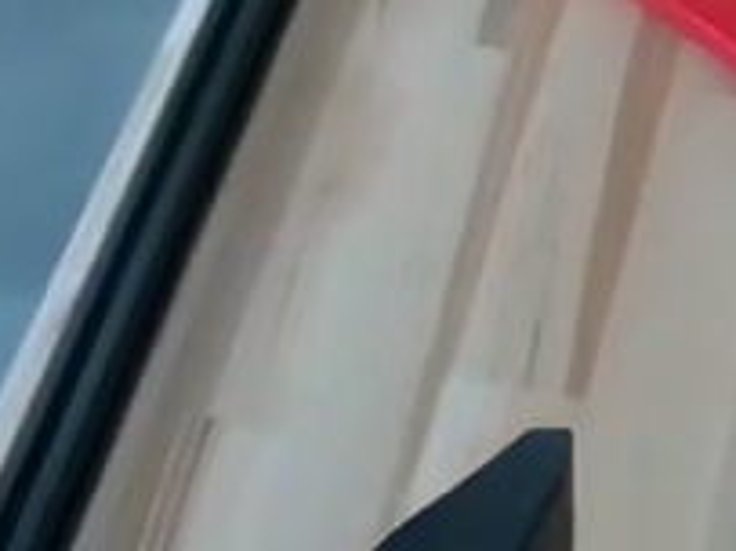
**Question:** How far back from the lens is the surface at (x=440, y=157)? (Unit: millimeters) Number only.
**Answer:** 398

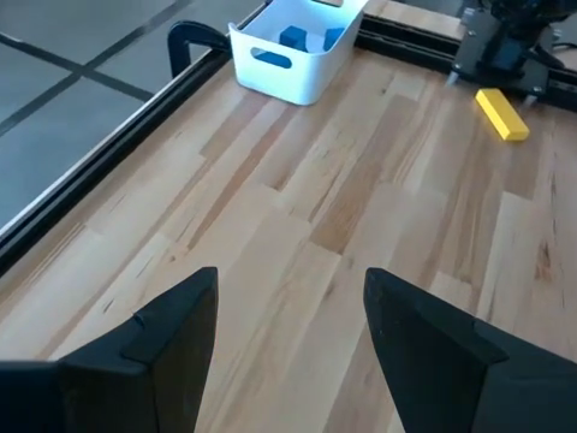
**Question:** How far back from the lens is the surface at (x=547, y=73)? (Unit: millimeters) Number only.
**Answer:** 567

